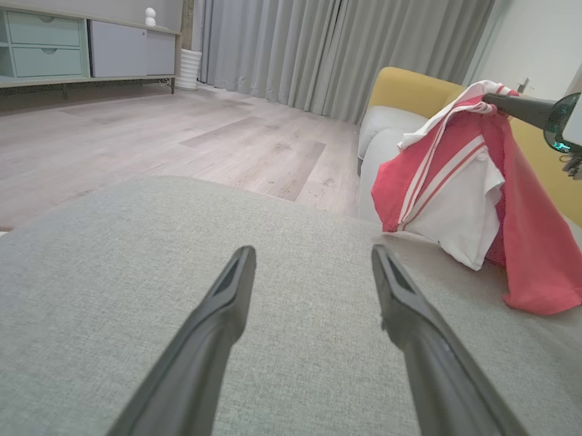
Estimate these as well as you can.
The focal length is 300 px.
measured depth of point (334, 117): 352.8 centimetres.
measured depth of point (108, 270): 24.7 centimetres.
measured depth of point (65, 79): 170.5 centimetres.
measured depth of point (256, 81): 355.0 centimetres.
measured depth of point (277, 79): 349.7 centimetres.
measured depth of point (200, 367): 6.3 centimetres.
